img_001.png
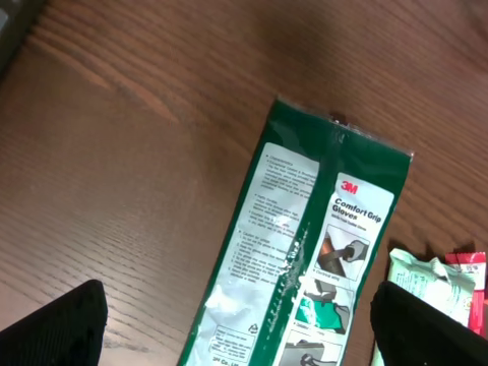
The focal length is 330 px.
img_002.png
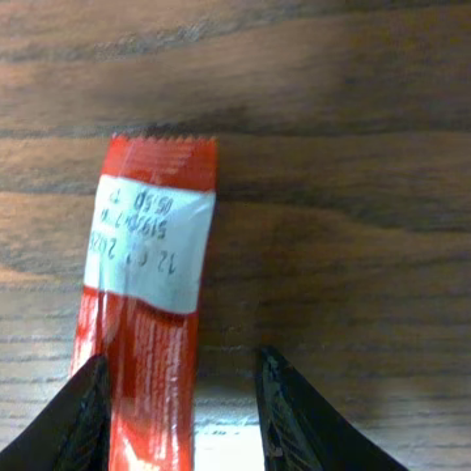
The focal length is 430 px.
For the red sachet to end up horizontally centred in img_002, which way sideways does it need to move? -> right
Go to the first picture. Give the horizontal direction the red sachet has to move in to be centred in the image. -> left
